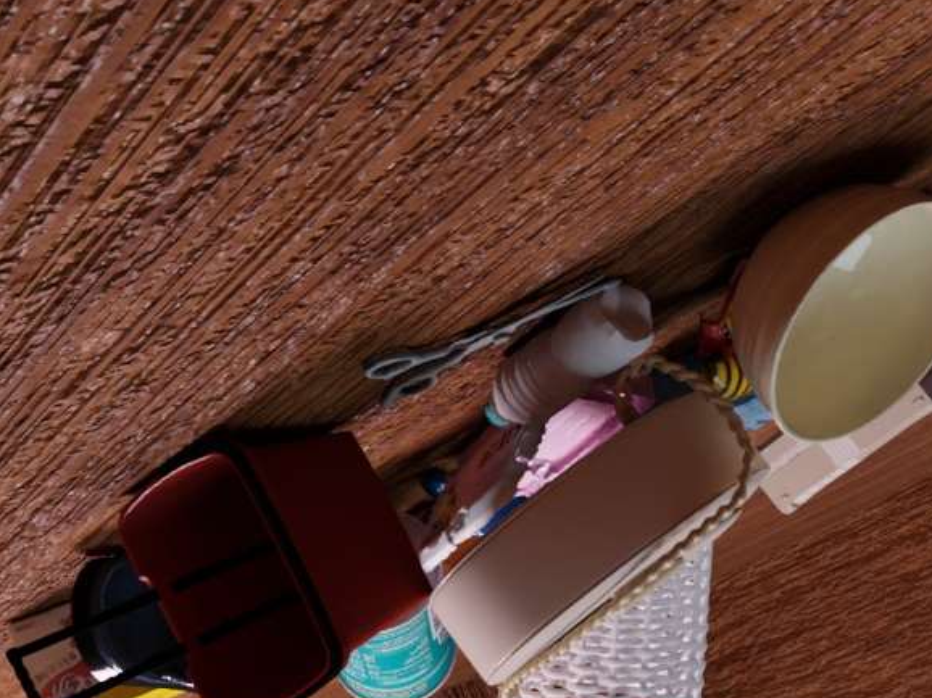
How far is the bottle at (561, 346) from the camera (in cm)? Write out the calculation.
Edge pixels: (489, 412), (648, 299)
Physical size ~ 11.1 cm
Size in the image = sqrt((648 - 489)**2 + (412 - 299)**2) = 195 px
Focal length ~ 1480 px
Depth = focal length * physical size / size in the image = 1480 * 11.1 / 195 = 84.2 cm
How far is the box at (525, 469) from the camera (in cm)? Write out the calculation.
Edge pixels: (415, 541), (607, 382)
Physical size ~ 16.6 cm
Size in the image = sqrt((607 - 415)**2 + (541 - 382)**2) = 249 px
Depth = focal length * physical size / size in the image = 1480 * 16.6 / 249 = 98.7 cm
